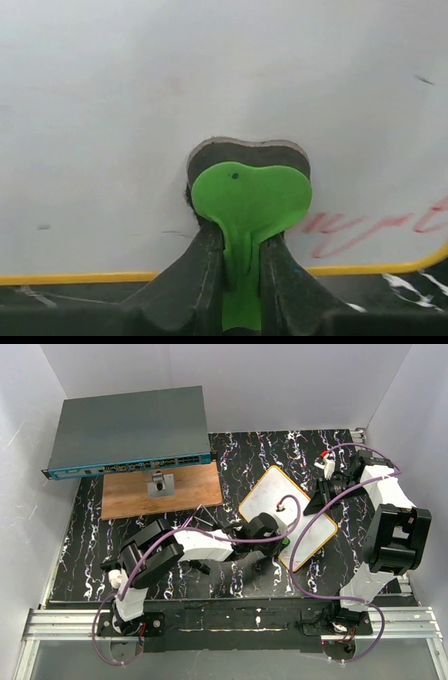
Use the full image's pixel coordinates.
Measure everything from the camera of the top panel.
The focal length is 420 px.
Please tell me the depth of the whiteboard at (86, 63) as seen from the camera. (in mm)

118 mm

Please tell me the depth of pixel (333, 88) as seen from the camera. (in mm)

126 mm

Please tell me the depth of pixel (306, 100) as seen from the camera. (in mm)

128 mm

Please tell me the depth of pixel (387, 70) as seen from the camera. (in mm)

123 mm

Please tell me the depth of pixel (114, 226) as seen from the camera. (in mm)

153 mm

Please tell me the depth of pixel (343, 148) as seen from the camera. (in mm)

137 mm

